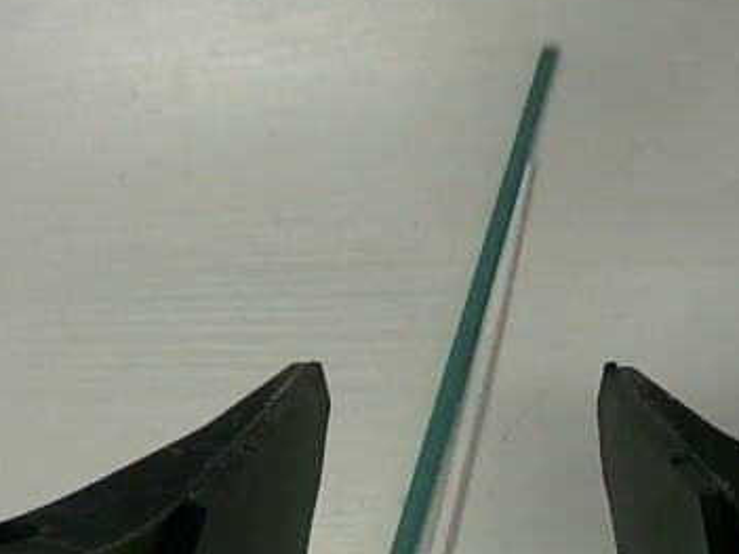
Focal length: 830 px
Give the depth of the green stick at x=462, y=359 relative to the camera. 9.3 inches
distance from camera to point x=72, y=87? 10.0 inches
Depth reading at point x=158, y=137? 9.8 inches
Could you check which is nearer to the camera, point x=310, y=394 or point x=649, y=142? point x=310, y=394
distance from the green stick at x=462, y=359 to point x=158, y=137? 4.3 inches
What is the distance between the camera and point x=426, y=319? 9.4 inches
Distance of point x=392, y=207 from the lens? 9.3 inches
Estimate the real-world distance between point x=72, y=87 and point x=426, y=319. 4.9 inches
